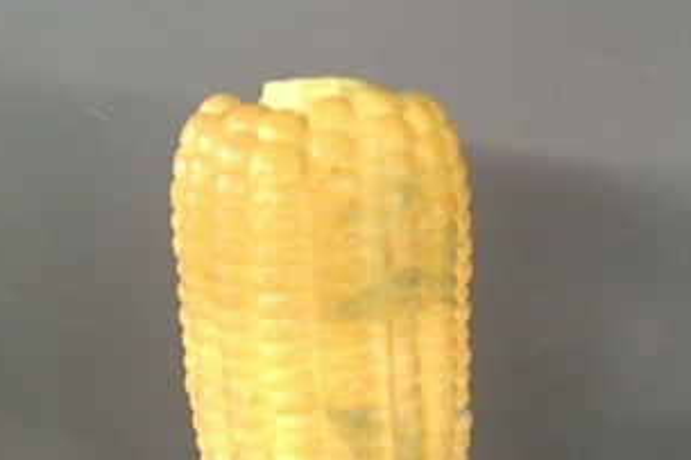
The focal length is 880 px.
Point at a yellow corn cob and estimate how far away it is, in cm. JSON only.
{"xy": [322, 202], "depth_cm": 13.3}
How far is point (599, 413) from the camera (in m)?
0.281
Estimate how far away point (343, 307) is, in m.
0.137
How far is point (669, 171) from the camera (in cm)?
26.2
